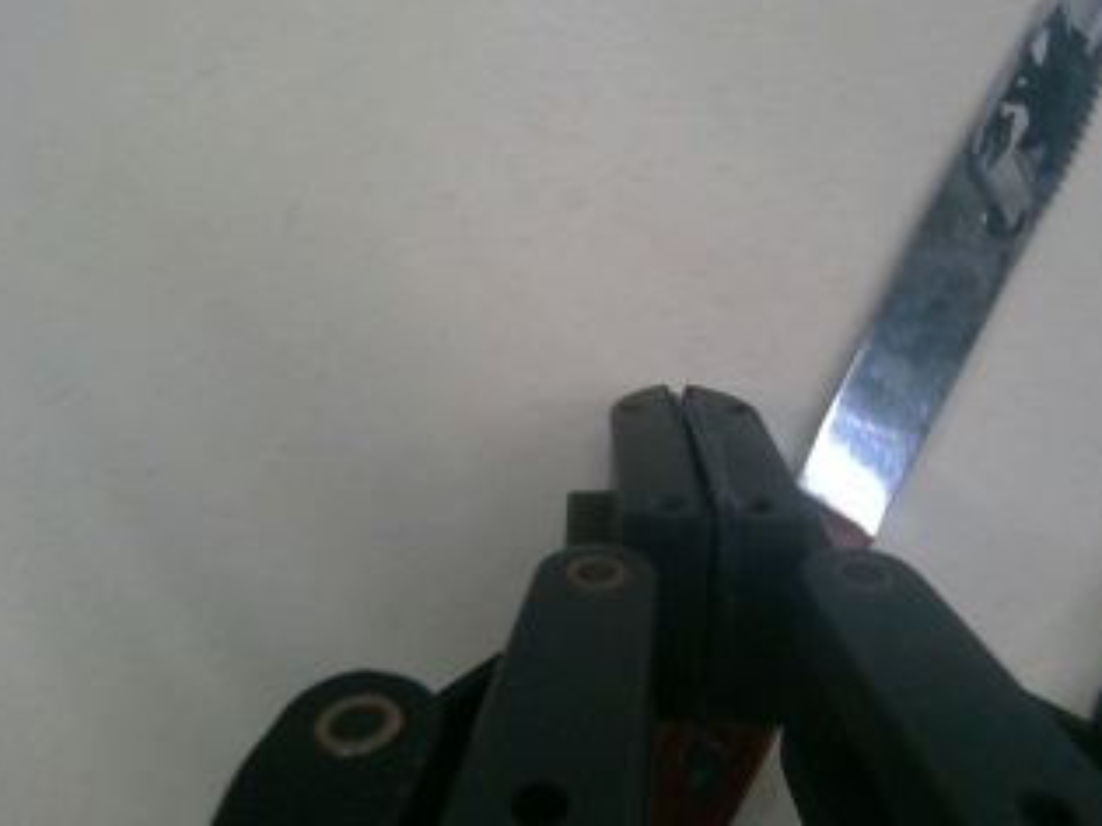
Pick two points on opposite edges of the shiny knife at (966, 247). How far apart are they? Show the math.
Real span ≈ 1.4 cm
Endpoints: (921, 224), (1008, 269)
Apparent span = √((1008 - 921)² + (269 - 224)²) = 98 px
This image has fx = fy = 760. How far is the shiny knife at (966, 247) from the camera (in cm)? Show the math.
Depth = focal length · real span / apparent span = 760 · 1.4 / 98 = 10.9 cm
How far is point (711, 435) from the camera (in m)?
0.087
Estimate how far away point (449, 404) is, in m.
0.117
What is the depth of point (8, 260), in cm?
12.8
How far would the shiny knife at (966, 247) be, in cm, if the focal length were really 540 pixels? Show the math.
Depth = focal length · real span / apparent span = 540 · 1.4 / 98 = 7.7 cm
